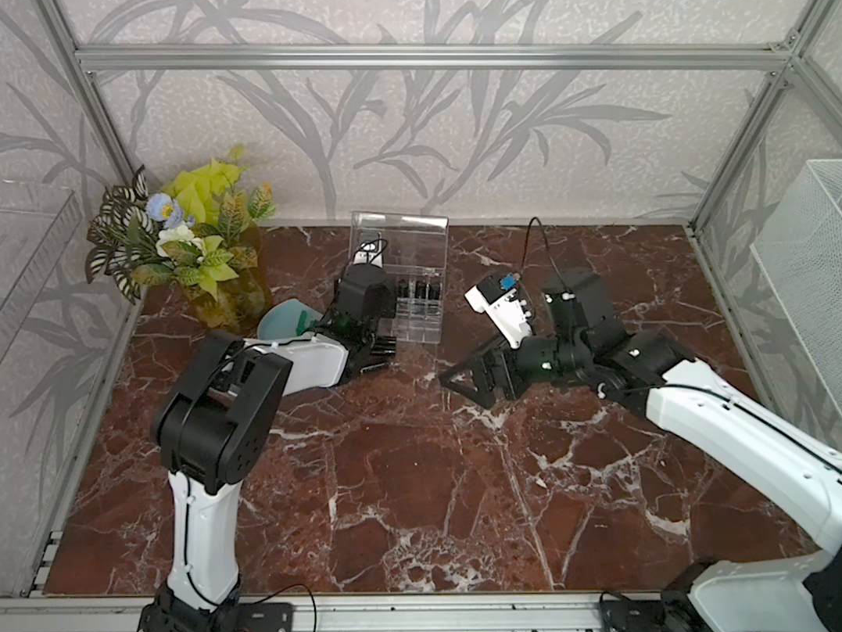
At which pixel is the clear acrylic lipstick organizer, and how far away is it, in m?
(415, 260), 1.174 m
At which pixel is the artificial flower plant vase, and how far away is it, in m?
(196, 231), 0.905 m
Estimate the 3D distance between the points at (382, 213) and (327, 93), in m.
0.29
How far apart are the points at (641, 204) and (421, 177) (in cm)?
48.4
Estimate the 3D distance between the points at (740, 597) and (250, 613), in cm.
58.3
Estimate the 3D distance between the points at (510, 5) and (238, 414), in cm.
76.1
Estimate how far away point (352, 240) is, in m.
1.20
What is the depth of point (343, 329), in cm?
80.4
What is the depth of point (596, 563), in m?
0.81
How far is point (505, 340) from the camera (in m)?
0.69
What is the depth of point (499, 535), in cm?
83.4
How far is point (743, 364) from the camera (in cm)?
103.1
